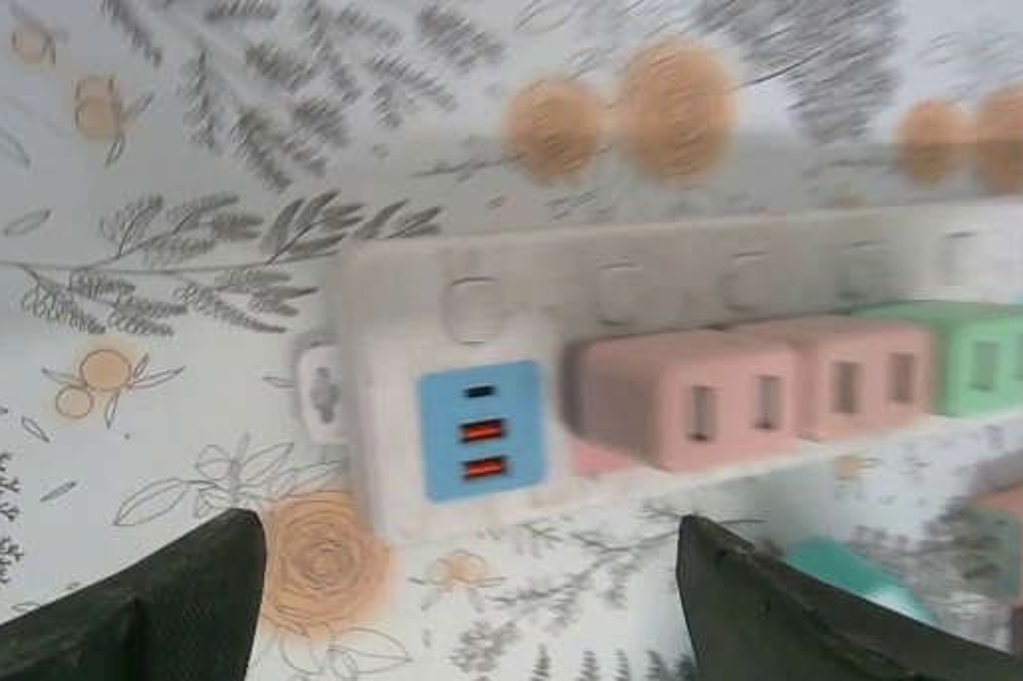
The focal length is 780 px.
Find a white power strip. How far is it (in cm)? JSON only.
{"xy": [432, 304], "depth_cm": 19.1}
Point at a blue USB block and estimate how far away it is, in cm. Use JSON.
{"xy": [479, 409], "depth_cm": 20.1}
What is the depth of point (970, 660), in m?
0.077
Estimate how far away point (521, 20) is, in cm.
21.5
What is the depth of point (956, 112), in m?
0.275
